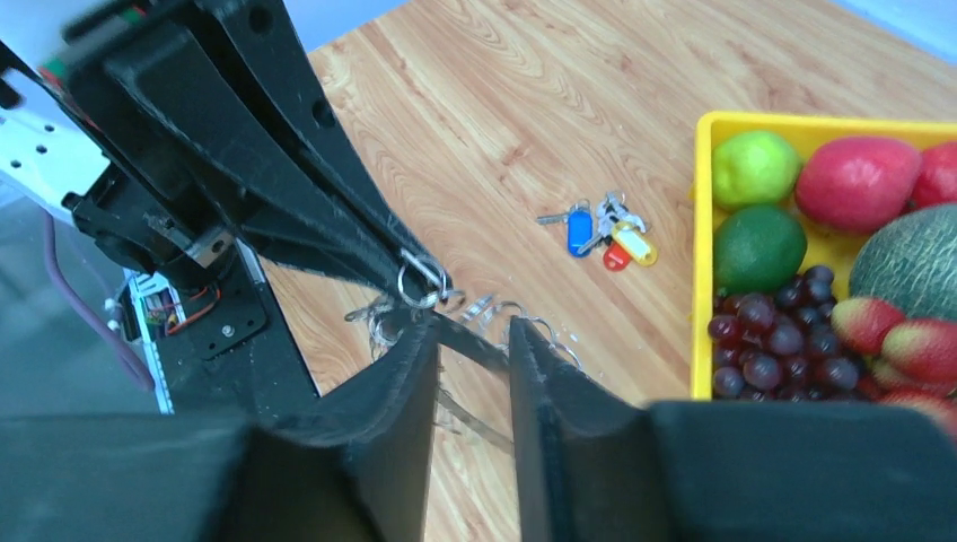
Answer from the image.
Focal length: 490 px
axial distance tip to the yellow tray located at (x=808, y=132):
27.1 cm
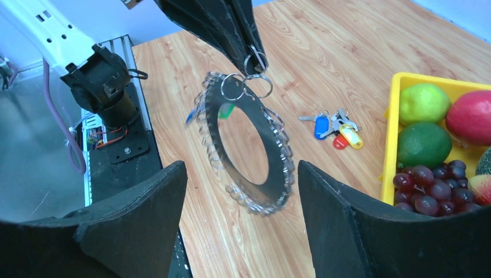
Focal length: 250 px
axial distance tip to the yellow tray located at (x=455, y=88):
22.5 cm
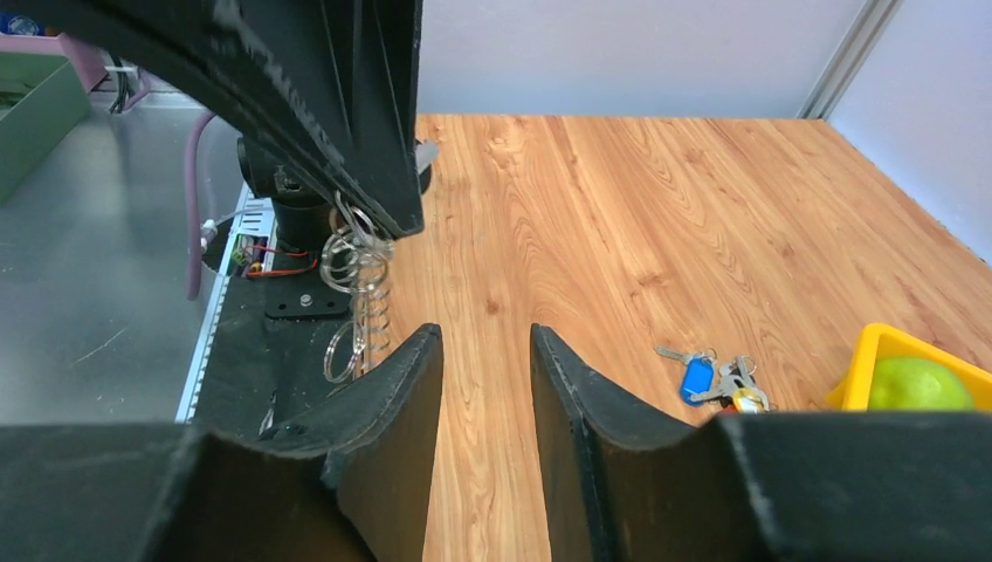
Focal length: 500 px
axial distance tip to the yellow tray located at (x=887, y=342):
13.7 cm
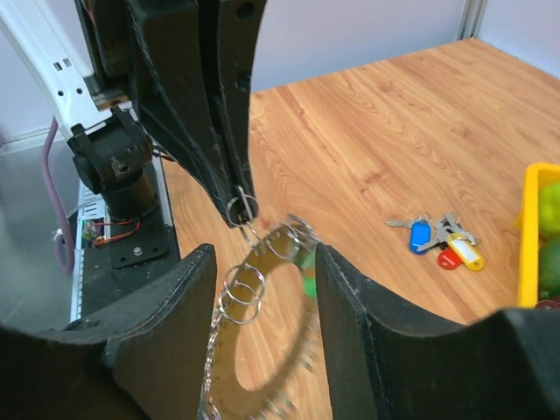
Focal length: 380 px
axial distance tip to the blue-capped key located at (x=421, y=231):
18.3 cm
